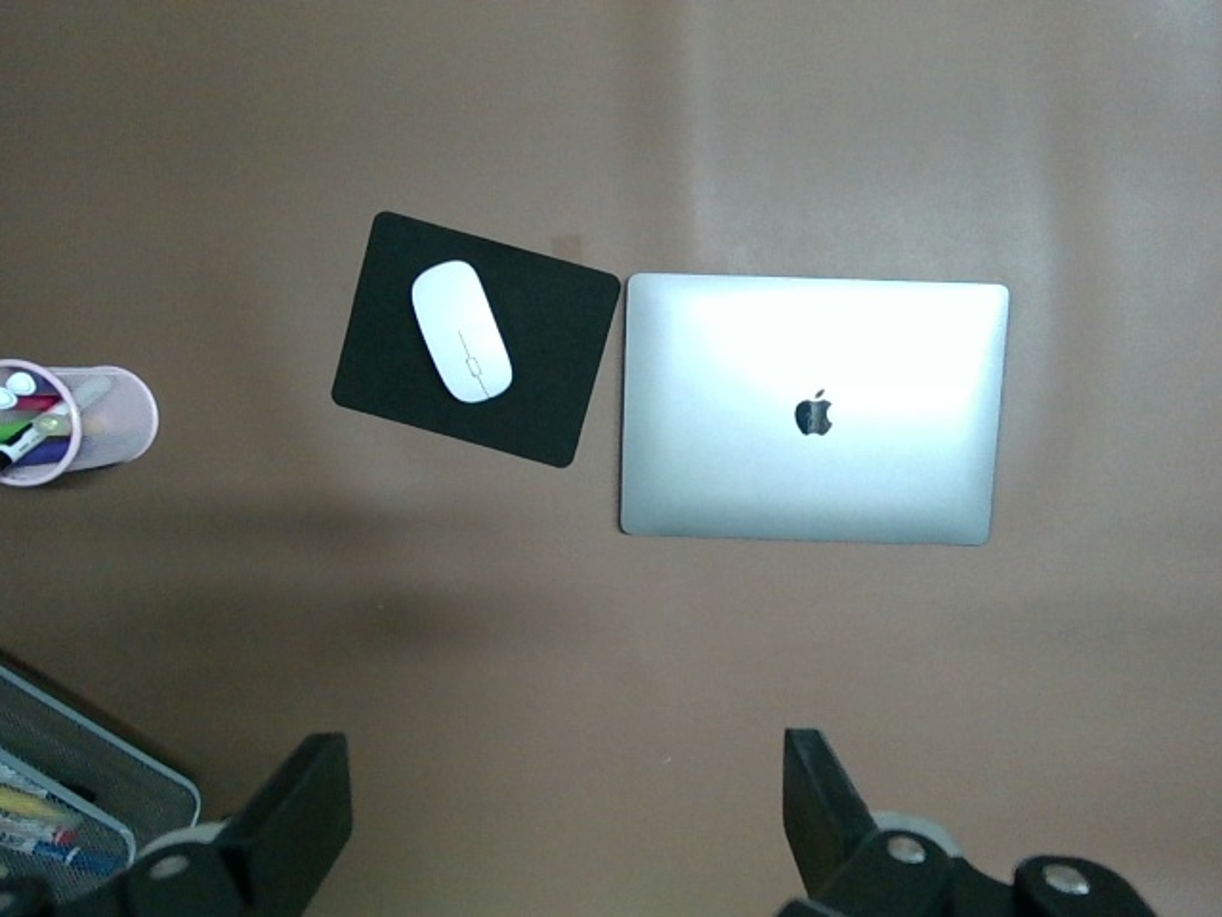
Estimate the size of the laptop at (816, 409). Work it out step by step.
Actual span ≈ 30.3 cm
Edge pixels: (623, 403), (999, 415)
Span in pixels = √((999 − 623)² + (415 − 403)²) = 376 px
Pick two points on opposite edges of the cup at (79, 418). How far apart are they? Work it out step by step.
Actual span ≈ 7.8 cm
Edge pixels: (79, 367), (79, 469)
Span in pixels = 469 − 367 = 102 px
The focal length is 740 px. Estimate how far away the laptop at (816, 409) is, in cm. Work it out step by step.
Distance = focal length × actual span / span in pixels = 740 × 30.3 / 376 = 59.6 cm
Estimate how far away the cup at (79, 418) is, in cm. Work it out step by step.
Distance = focal length × actual span / span in pixels = 740 × 7.8 / 102 = 56.6 cm
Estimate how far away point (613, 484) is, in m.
0.615
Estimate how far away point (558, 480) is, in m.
0.616
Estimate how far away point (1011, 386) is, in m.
0.595
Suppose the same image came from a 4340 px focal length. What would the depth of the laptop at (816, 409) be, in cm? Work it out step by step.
Distance = focal length × actual span / span in pixels = 4340 × 30.3 / 376 = 349.7 cm
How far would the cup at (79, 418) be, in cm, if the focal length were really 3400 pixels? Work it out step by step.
Distance = focal length × actual span / span in pixels = 3400 × 7.8 / 102 = 260.0 cm
